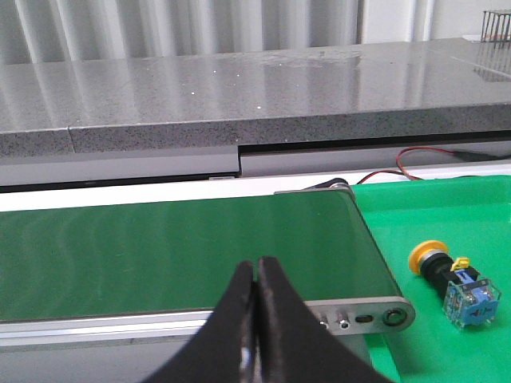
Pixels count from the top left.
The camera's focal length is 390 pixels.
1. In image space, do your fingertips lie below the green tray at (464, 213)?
Yes.
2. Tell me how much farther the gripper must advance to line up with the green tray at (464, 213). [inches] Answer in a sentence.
The approach-axis offset between the TCP and the green tray at (464, 213) is 11.0 inches.
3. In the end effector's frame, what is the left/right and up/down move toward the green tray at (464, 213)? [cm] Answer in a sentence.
To line the gripper up with the green tray at (464, 213) in its own frame, it should move 22.2 centimetres to the right and 10.6 centimetres down.
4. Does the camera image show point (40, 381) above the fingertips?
No.
